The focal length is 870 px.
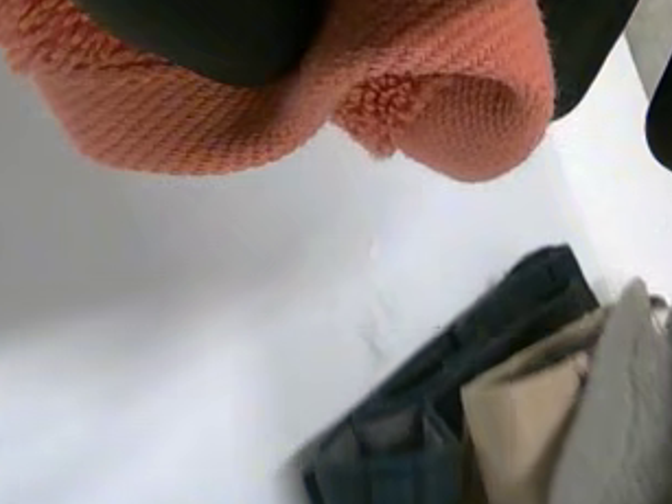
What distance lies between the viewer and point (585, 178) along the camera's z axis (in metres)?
0.527

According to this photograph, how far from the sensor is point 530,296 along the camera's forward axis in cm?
40.3

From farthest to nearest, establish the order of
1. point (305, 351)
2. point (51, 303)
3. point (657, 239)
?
point (657, 239), point (305, 351), point (51, 303)

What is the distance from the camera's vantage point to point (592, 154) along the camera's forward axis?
1.781ft

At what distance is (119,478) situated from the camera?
272 mm

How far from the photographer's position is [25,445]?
0.253 meters

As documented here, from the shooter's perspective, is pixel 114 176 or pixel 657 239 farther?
pixel 657 239

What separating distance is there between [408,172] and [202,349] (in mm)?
142

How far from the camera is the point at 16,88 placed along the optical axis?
26.8 cm

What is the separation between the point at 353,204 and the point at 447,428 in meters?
0.105

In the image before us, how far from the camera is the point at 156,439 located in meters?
0.282

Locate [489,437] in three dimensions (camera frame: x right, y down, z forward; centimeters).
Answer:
(4.6, 5.5, 26.3)

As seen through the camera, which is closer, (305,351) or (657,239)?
(305,351)

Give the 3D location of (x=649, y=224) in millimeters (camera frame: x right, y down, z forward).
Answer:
(219, -18, 587)

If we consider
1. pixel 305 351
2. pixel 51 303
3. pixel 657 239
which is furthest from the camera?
pixel 657 239

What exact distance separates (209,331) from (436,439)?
8.4 cm

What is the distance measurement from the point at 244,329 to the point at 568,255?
17.8cm

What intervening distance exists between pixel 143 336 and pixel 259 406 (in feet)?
0.169

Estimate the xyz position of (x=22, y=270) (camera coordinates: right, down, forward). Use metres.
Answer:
(-0.089, 0.005, 0.261)

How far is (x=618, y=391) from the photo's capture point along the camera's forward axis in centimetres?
26.7

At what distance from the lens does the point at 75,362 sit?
268 mm

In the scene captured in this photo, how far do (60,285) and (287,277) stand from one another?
9.0 cm
